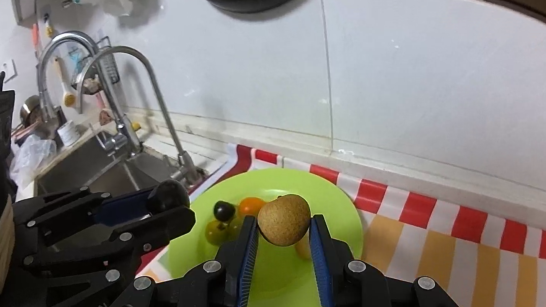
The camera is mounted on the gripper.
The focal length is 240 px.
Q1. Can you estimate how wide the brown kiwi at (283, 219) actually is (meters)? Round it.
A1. approx. 0.03 m

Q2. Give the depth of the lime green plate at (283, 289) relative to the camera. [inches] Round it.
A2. approx. 8 in

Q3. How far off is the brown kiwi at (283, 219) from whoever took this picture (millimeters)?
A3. approx. 110 mm

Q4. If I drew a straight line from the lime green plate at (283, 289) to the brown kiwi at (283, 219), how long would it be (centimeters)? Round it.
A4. approx. 13 cm

